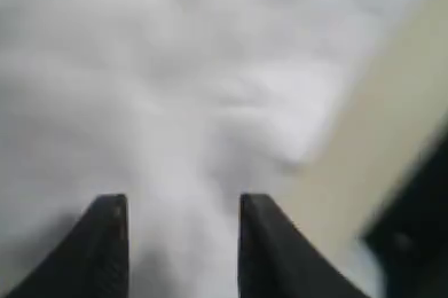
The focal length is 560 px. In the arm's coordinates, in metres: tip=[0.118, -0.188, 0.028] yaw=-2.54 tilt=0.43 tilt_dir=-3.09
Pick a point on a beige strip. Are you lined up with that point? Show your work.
Beige strip: at (423, 89)
Where the gripper would land: (130, 123)
Offset right in the image ≈ 0.111 m
Offset up in the image ≈ -0.020 m, ignoring height (the point only appears above the landing spot because of the viewpoint)
Image right, in the arm's axes = (cos(yaw), sin(yaw)) = (cos(-2.54), sin(-2.54)) = (-0.824, -0.566)
Image up, in the arm's axes = (-sin(yaw), cos(yaw)) = (0.566, -0.824)
Move = offset right * image right + offset up * image up = 0.111 * (-0.824, -0.566) + (-0.020) * (0.566, -0.824) = (-0.103, -0.046) m
Goal = tip + move = (0.118, -0.188) + (-0.103, -0.046) = (0.015, -0.234) m
Length of the move = sqrt((-0.103)^2 + (-0.046)^2) = 0.113 m
Lined up (within 0.02 m)? 0.113 >= 0.02, so no
